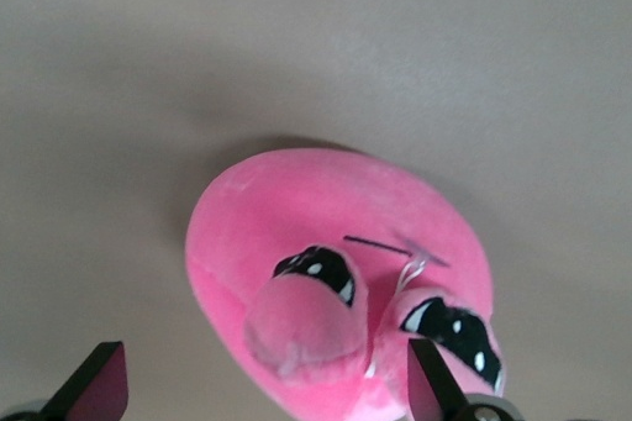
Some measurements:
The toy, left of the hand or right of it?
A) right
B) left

A)

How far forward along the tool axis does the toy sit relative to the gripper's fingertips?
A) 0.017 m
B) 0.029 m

B)

